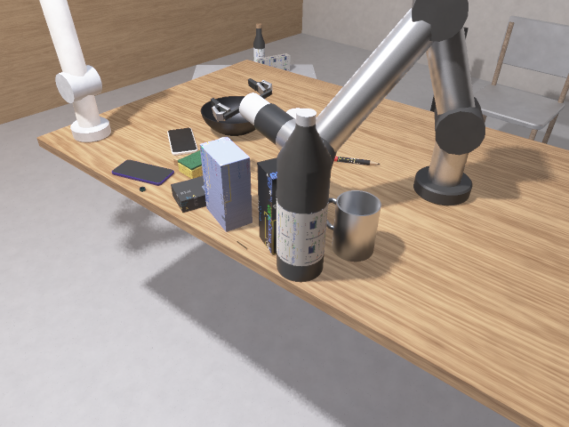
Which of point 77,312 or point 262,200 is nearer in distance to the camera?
point 262,200

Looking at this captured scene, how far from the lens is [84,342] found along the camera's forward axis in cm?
176.7

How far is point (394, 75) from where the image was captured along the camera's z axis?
852 mm

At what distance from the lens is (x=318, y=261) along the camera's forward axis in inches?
32.23

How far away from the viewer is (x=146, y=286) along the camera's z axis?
2.010 m

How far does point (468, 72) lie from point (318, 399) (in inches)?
46.47

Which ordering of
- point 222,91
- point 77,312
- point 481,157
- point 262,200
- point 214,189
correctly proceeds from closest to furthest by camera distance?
point 262,200 → point 214,189 → point 481,157 → point 222,91 → point 77,312

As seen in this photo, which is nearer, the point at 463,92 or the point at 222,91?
the point at 463,92

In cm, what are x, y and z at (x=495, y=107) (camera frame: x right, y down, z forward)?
(115.3, -58.0, 248.7)

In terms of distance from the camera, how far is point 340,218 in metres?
0.834

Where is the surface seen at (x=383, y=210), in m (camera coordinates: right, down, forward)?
(0.220, -0.007, 1.011)

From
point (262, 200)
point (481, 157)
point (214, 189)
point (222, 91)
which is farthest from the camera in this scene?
point (222, 91)

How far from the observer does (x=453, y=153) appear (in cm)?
95.8

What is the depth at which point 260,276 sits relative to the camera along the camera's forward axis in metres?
2.071

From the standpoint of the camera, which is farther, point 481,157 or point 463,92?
point 481,157

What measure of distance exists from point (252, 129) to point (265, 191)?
0.473 meters

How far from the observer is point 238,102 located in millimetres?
1366

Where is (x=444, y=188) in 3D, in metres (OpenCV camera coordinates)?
(0.358, -0.057, 1.022)

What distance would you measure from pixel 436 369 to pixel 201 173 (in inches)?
27.19

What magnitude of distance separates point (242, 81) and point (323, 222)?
1.014 meters

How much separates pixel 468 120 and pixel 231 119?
69.7 cm

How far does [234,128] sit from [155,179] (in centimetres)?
26.4

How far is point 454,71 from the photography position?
0.880 meters
